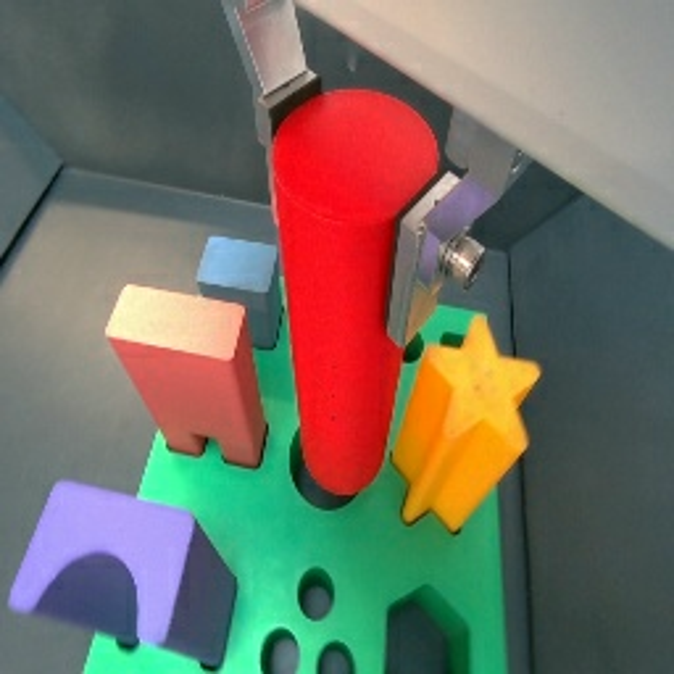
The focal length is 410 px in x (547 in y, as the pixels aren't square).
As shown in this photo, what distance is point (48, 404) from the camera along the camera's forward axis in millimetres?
342

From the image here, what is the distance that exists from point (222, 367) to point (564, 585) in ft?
0.80

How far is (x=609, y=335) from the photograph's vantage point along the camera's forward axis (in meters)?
0.30

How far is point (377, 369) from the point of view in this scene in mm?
166

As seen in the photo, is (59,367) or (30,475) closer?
(30,475)

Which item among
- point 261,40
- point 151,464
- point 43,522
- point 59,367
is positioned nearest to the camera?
point 261,40

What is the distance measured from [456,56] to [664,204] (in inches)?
1.42

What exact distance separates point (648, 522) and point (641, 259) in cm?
14.6

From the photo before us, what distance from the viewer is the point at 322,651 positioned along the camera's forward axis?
0.782ft

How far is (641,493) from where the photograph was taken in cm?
25.5

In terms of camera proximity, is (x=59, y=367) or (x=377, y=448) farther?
(x=59, y=367)

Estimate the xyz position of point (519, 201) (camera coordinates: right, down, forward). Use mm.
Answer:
(181, -96, 387)

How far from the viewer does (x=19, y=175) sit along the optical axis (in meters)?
0.42

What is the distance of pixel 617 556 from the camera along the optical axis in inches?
9.95

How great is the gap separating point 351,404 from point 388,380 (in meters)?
0.02

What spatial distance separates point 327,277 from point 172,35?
12.19 inches

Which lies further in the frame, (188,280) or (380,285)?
(188,280)

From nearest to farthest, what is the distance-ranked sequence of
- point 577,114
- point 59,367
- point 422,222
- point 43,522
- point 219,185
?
1. point 577,114
2. point 422,222
3. point 43,522
4. point 59,367
5. point 219,185

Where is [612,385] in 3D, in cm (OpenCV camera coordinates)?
(20.2, 2.6, 29.1)

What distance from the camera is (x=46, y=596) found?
0.490 ft

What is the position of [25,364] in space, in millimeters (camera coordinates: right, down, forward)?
(-267, 18, 356)

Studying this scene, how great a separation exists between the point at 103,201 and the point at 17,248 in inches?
3.50

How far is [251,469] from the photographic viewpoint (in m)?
0.27
